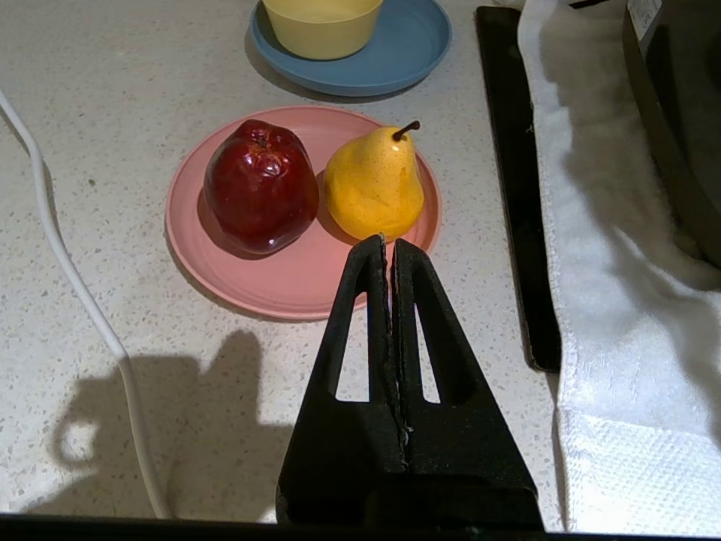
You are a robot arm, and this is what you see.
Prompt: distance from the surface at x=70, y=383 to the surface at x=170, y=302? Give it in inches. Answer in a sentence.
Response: distance from the surface at x=70, y=383 to the surface at x=170, y=302 is roughly 3.0 in

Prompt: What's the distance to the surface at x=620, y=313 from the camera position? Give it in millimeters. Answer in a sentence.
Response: Seen from the camera, the surface at x=620, y=313 lies at a depth of 347 mm.

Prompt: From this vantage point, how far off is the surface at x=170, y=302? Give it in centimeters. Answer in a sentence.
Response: The distance from the camera to the surface at x=170, y=302 is 32.1 cm.

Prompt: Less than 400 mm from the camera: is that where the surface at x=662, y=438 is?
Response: yes

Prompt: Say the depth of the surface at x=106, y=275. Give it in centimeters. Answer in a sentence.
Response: In this image, the depth of the surface at x=106, y=275 is roughly 32.7 cm.

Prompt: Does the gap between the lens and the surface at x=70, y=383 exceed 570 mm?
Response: no

